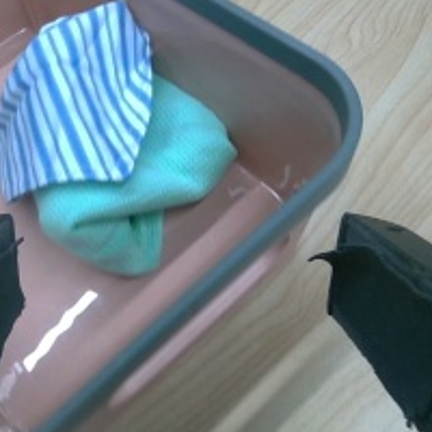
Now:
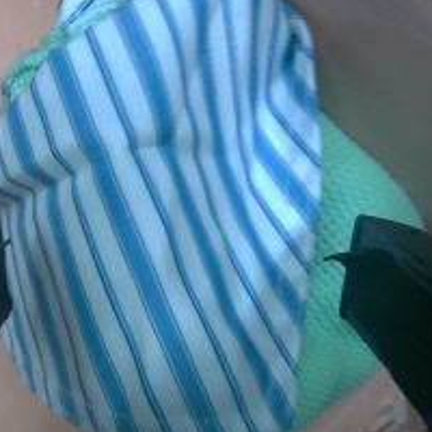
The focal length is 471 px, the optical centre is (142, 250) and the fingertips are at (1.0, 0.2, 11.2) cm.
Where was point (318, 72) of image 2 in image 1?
[155, 53]
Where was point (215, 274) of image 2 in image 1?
[96, 116]
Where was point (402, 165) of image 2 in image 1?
[211, 101]
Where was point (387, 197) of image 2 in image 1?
[203, 112]
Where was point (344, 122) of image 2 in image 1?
[180, 83]
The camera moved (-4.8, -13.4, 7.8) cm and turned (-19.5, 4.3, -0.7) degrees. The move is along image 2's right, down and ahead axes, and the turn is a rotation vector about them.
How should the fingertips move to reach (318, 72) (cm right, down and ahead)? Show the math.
Same point in image 1: (155, 53)
Lens distortion: small
With the camera's turn undone = (155, 53) rotated by (19.5, -4.3, 0.7) degrees = (122, -177)
Parallax in y = -177 - 72 = -249 px
Pixels from centre = -177 - 250 = -427 px
Depth = (focal length * move down - pixels from centre * move ahead) / parallax = (471 * (-13.4) - (-427) * 7.8) / (-249) = (-6311.4 - (-3330.6)) / (-249) = -2980.8 / (-249) = 12.0 cm
Right of the camera = (x - centre x) * depth / focal length = (318 - 142) * 12.0 / 471 = 4.5 cm
Down from the camera = (y - centre y) * depth / focal length = (72 - 250) * 12.0 / 471 = -4.5 cm
From the fingertips = (right, down, depth) - fingertips = (4.5, -4.5, 12.0) - (1.0, 0.2, 11.2) = (3.5, -4.7, 0.8) cm
Between the fingers? no
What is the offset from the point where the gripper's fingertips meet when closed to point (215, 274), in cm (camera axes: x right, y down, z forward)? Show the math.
Same point in image 1: (96, 116)
Lens distortion: small
With the camera's turn undone = (96, 116) rotated by (19.5, -4.3, 0.7) degrees = (51, -88)
Parallax in y = -88 - 274 = -362 px
Pixels from centre = -88 - 250 = -338 px
Depth = (focal length * move down - pixels from centre * move ahead) / parallax = (471 * (-13.4) - (-338) * 7.8) / (-362) = (-6311.4 - (-2636.4)) / (-362) = -3675 / (-362) = 10.2 cm
Right of the camera = (x - centre x) * depth / focal length = (215 - 142) * 10.2 / 471 = 1.6 cm
Down from the camera = (y - centre y) * depth / focal length = (274 - 250) * 10.2 / 471 = 0.5 cm
From the fingertips = (right, down, depth) - fingertips = (1.6, 0.5, 10.2) - (1.0, 0.2, 11.2) = (0.6, 0.3, -1.0) cm
Between the fingers? yes
